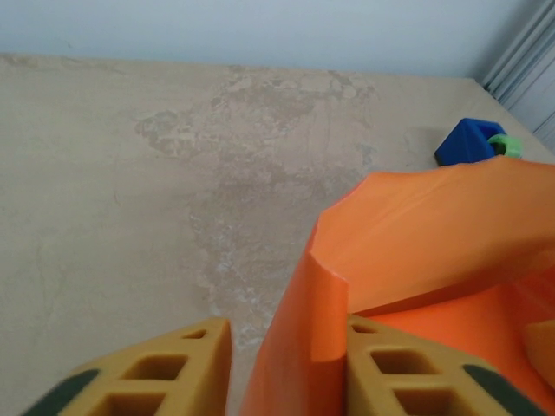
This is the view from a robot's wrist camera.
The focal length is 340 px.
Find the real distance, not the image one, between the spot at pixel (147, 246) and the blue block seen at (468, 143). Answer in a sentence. The straight-line distance between the spot at pixel (147, 246) and the blue block seen at (468, 143) is 15.5 inches.
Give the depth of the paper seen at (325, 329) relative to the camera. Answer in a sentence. The image puts the paper seen at (325, 329) at a depth of 2.6 inches.
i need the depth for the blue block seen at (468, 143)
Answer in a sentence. The blue block seen at (468, 143) sits 16.6 inches from the camera.
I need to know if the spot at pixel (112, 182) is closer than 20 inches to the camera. Yes
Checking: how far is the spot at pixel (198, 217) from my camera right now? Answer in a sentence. The z-distance from the camera to the spot at pixel (198, 217) is 12.7 inches.
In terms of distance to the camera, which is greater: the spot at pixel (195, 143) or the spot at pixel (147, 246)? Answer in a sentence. Between the spot at pixel (195, 143) and the spot at pixel (147, 246), the greater distance from the camera belongs to the spot at pixel (195, 143).
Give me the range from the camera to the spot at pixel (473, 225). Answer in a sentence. In camera coordinates, the spot at pixel (473, 225) has a depth of 4.9 inches.
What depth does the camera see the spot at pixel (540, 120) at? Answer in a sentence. The camera's distance to the spot at pixel (540, 120) comes out to 26.1 inches.
